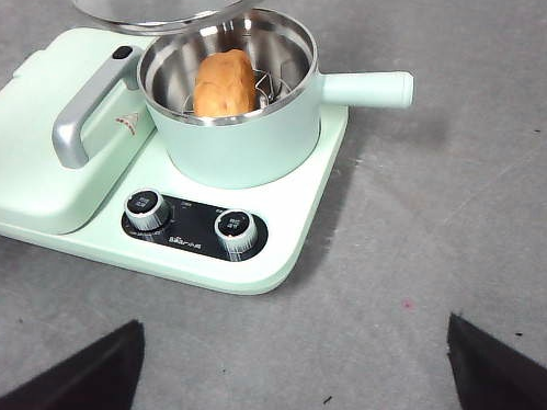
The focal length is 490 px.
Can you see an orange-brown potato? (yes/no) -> Yes.
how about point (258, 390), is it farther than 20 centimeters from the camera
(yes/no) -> Yes.
